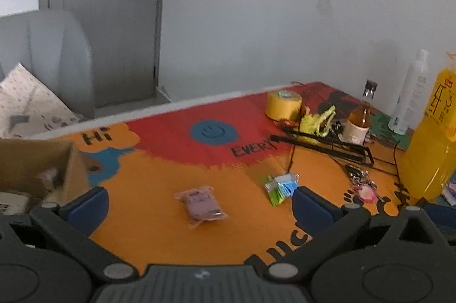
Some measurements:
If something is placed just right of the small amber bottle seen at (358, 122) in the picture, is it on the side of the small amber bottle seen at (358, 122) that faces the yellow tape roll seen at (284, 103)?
No.
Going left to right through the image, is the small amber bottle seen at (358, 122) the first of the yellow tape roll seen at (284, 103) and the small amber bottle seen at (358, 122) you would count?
No.
